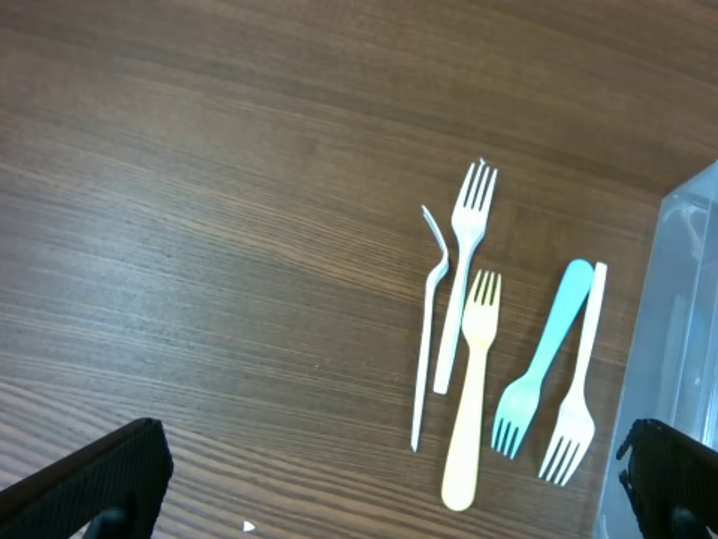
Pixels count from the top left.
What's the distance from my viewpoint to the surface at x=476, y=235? Approx. 0.36 m
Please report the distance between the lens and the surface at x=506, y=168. Approx. 0.38 m
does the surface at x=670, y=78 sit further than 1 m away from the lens No
